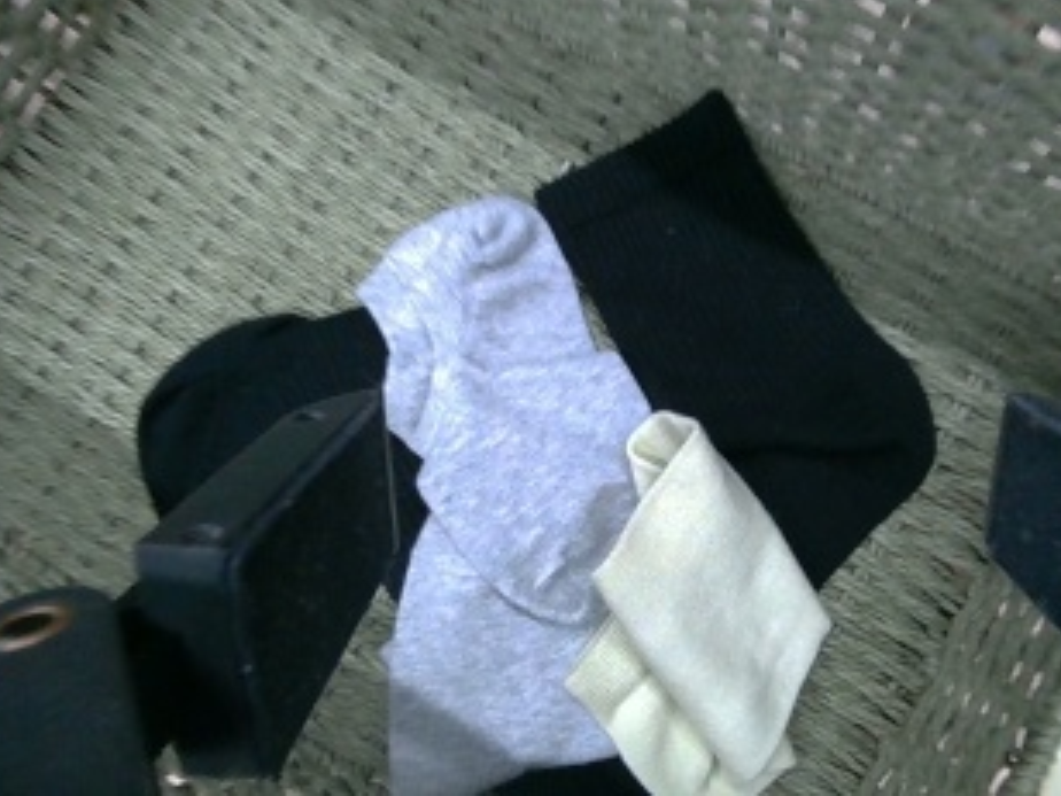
Is the black sock at x=752, y=353's width bigger than 3 centimeters?
Answer: Yes.
What's the span of the black sock at x=752, y=353 along its longest direction in cm?
Answer: 15.0 centimeters.
Depth to the black sock at x=752, y=353, please. [cm]
Answer: 24.3 centimeters.
